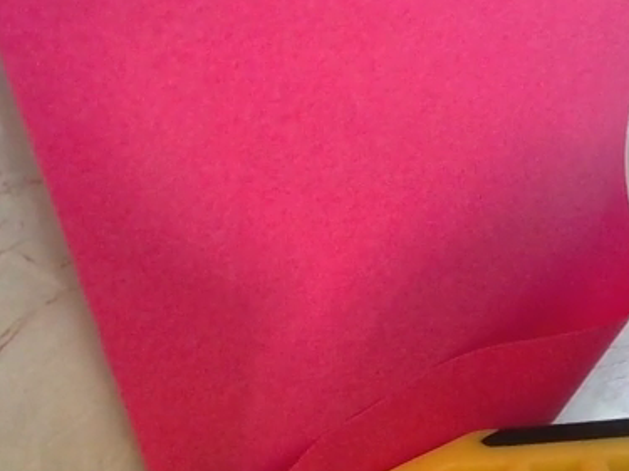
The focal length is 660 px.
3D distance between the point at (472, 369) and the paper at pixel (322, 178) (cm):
5.0
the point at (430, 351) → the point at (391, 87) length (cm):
4.3
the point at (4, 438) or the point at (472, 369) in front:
point at (4, 438)
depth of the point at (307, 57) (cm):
7.2
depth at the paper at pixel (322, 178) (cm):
7.9
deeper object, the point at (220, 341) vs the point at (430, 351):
point at (430, 351)
